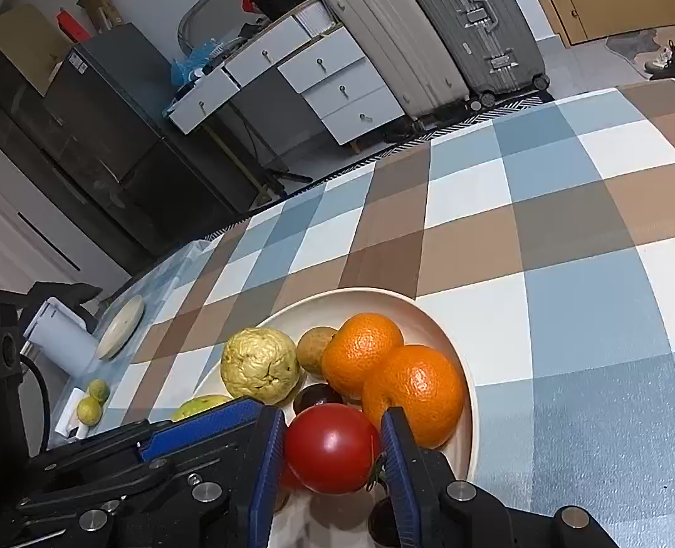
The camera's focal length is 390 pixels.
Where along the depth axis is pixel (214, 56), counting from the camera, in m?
1.714 m
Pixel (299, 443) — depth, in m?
0.107 m
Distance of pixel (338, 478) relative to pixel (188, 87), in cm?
203.0 cm
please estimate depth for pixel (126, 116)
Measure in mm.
1715 mm
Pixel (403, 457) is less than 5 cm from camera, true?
no
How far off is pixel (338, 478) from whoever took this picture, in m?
0.100 m
